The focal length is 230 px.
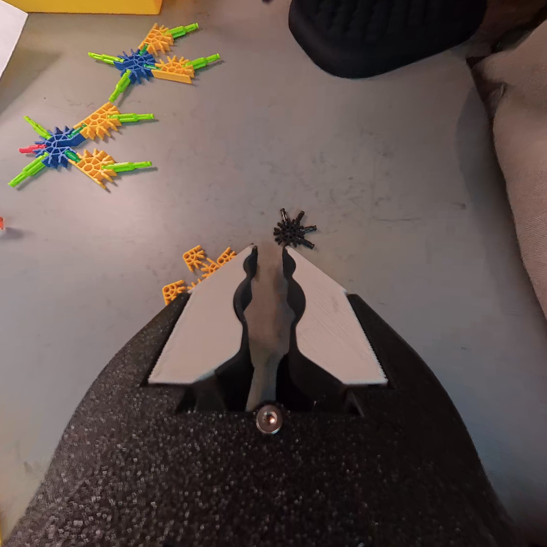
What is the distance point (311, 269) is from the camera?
11.2 centimetres

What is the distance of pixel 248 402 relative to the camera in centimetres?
13.9

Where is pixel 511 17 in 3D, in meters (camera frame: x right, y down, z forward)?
(0.247, -0.265, 0.238)

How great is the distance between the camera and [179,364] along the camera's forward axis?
0.223 feet

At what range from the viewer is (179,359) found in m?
0.069

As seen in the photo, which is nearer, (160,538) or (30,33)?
(160,538)

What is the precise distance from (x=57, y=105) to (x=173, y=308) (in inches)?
10.06

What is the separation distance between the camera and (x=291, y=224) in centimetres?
17.1

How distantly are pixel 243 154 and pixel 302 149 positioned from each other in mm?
51

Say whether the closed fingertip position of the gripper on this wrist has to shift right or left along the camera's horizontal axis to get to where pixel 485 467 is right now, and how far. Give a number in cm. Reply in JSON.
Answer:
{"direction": "right", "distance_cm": 11.9}

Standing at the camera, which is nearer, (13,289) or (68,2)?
(13,289)

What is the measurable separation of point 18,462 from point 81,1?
0.392 metres

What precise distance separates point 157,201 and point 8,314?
0.405 feet

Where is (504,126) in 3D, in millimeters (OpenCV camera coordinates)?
(172, -109, 171)

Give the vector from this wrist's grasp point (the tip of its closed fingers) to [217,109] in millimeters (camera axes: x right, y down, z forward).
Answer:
(-50, -133, 54)

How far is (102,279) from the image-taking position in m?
0.161

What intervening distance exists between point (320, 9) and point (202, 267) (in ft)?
0.868

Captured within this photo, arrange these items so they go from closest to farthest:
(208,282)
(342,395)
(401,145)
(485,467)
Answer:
1. (342,395)
2. (208,282)
3. (485,467)
4. (401,145)

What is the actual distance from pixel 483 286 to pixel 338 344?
0.152 metres

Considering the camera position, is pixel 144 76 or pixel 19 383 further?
pixel 144 76

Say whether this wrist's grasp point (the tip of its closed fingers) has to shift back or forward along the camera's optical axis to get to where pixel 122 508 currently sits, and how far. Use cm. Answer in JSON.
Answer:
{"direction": "back", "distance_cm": 11.3}

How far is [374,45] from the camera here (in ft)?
0.663

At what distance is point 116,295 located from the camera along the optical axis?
15.8 centimetres

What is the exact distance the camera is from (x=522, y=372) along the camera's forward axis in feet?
0.471

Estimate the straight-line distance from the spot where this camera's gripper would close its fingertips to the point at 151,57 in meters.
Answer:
0.233

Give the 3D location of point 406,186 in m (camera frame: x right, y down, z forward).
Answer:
(0.106, -0.069, 0.183)

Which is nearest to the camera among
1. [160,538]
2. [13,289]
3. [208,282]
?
[160,538]
